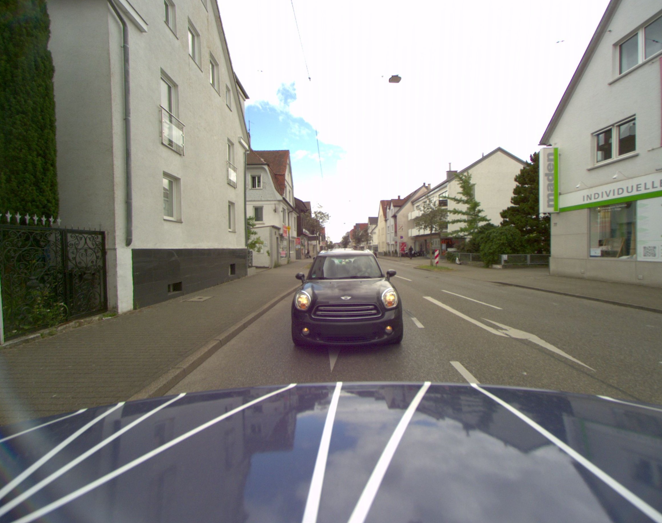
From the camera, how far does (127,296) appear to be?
20.7 ft

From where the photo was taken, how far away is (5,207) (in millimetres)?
4397

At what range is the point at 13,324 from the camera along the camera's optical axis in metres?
4.45

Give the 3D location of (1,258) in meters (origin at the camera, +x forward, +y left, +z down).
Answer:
(4.28, 5.15, -0.05)

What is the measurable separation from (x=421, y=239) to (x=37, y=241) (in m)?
40.6

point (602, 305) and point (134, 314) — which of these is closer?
point (134, 314)

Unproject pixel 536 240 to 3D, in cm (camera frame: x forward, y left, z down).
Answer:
(1677, -1366, -136)

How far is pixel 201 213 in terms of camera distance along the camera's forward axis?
9.68 meters

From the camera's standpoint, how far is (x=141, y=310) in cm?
675

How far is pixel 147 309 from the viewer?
695cm

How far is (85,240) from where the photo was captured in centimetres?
550

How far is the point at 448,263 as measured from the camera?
2392cm

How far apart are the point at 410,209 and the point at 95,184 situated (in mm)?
43066

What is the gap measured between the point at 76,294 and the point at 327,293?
511cm

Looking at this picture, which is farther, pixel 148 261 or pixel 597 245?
pixel 597 245

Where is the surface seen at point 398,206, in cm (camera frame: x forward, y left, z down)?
(4659, -1238, -1010)

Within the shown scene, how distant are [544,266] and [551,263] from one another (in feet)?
17.0

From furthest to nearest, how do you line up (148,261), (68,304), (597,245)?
(597,245)
(148,261)
(68,304)

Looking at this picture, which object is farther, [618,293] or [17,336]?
[618,293]

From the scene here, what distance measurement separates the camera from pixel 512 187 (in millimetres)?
28974

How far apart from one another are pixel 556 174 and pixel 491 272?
6.31 m

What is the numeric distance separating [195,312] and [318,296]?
4.44 meters

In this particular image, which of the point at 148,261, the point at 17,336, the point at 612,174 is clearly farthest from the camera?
the point at 612,174
